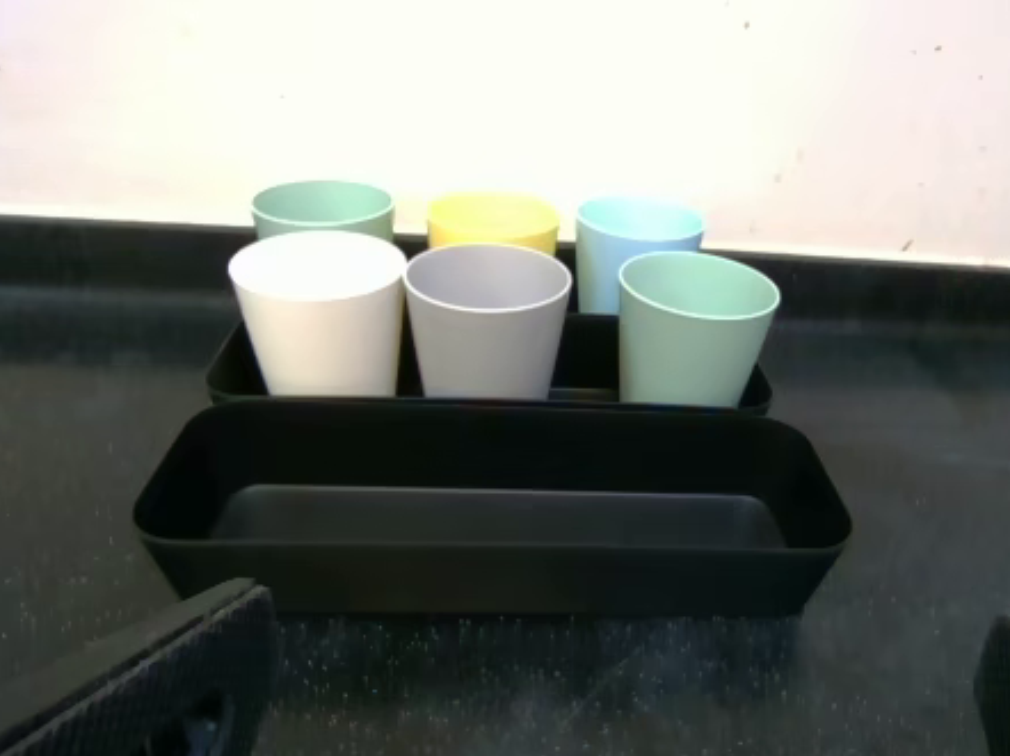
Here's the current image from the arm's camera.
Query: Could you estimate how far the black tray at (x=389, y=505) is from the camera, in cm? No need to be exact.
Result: 34 cm
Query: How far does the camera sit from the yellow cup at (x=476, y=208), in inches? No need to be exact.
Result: 18 in
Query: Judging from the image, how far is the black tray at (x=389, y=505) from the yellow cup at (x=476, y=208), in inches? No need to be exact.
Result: 9 in
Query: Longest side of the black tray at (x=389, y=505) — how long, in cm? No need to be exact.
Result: 28 cm
